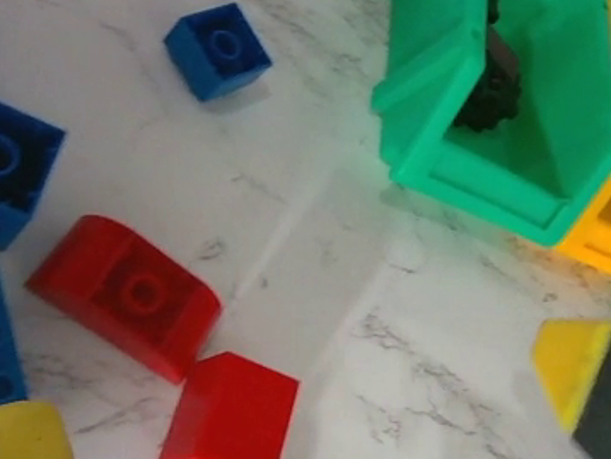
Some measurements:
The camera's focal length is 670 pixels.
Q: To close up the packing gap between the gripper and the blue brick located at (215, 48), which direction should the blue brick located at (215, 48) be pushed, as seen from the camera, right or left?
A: right
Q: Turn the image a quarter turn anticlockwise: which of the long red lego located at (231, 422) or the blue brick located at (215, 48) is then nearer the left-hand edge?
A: the blue brick
